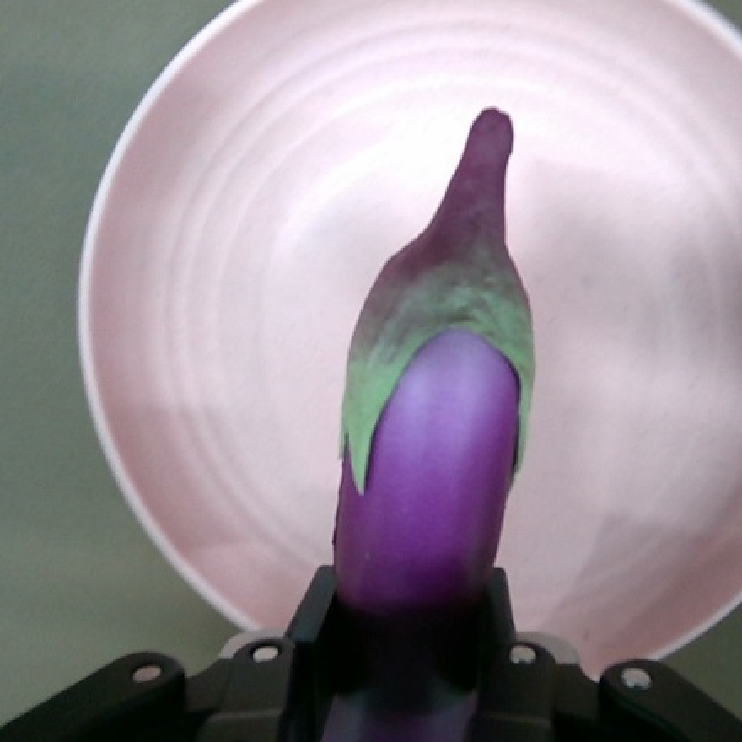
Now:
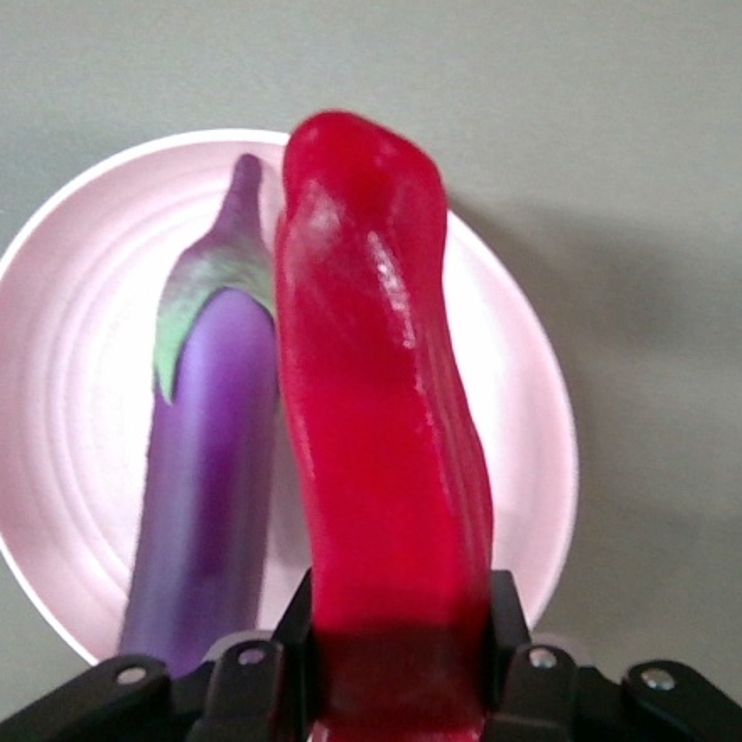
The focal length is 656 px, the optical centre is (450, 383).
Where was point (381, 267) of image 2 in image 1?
out of view
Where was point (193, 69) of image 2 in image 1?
out of view
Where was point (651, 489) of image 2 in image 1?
out of view
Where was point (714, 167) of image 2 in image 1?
out of view
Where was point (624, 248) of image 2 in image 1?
out of view
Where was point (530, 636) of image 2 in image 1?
on the gripper
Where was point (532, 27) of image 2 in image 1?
out of view
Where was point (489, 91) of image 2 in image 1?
out of view
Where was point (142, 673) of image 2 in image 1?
on the gripper
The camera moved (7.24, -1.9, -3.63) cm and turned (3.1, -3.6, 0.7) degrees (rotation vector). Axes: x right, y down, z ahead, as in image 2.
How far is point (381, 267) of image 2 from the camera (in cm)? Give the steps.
Match in image 1: out of view, so can't triangulate
Depth by eye ≈ 9.7 cm
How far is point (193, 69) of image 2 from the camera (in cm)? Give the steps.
Match in image 1: out of view, so can't triangulate
Depth by eye ≈ 20.6 cm
